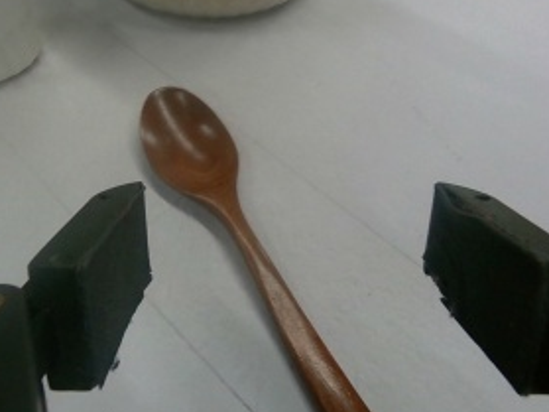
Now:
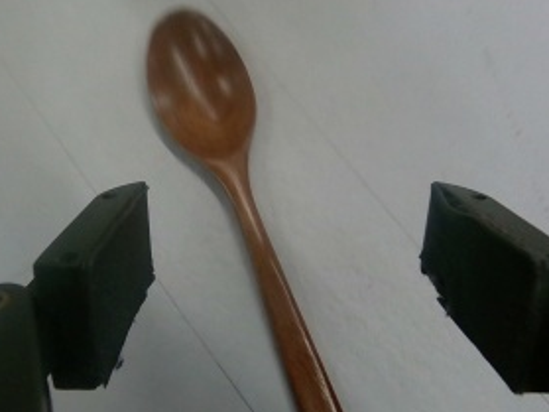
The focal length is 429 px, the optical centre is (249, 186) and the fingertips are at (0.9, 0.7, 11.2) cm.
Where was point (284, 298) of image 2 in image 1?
[289, 309]
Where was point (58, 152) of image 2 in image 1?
[55, 209]
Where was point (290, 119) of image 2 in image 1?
[268, 162]
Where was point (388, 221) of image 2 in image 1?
[373, 237]
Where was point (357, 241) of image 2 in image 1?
[348, 256]
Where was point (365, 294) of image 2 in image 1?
[367, 302]
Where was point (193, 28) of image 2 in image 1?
[179, 92]
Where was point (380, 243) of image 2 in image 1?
[371, 256]
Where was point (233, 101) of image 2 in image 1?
[217, 146]
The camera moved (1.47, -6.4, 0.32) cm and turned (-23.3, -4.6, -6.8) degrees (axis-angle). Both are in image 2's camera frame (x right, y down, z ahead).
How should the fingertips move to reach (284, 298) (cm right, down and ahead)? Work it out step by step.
In image 1: (289, 309)
Lens distortion: small
With the camera's turn undone = (289, 309) rotated by (23.3, 4.6, 6.8) degrees = (318, 137)
Disparity in y = 137 − 298 = -161 px
Pixels from centre = 137 − 186 = -49 px
Depth = (focal length × move down − pixels from centre × move ahead) / disparity = (429 × (-6.4) − (-49) × 0.32) / (-161) = (-2745.6 − (-15.68)) / (-161) = -2729.92 / (-161) = 17.0 cm
Right of the camera = (x − centre x) × depth / focal length = (284 − 249) × 17.0 / 429 = 1.4 cm
Down from the camera = (y − centre y) × depth / focal length = (298 − 186) × 17.0 / 429 = 4.4 cm
Offset = (right, down, depth) − fingertips = (1.4, 4.4, 17.0) − (0.9, 0.7, 11.2) = (0.5, 3.7, 5.8) cm
Is that point where the fingertips would close? no
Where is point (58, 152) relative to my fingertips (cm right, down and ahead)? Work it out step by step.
In image 1: (55, 209)
Lens distortion: small
With the camera's turn undone = (55, 209) rotated by (23.3, 4.6, 6.8) degrees = (92, 8)
Disparity in y = 8 − 152 = -144 px
Pixels from centre = 8 − 186 = -178 px
Depth = (focal length × move down − pixels from centre × move ahead) / disparity = (429 × (-6.4) − (-178) × 0.32) / (-144) = (-2745.6 − (-56.96)) / (-144) = -2688.64 / (-144) = 18.7 cm
Right of the camera = (x − centre x) × depth / focal length = (58 − 249) × 18.7 / 429 = -8.3 cm
Down from the camera = (y − centre y) × depth / focal length = (152 − 186) × 18.7 / 429 = -1.5 cm
Offset = (right, down, depth) − fingertips = (-8.3, -1.5, 18.7) − (0.9, 0.7, 11.2) = (-9.2, -2.2, 7.5) cm
Is that point where the fingertips would close? no
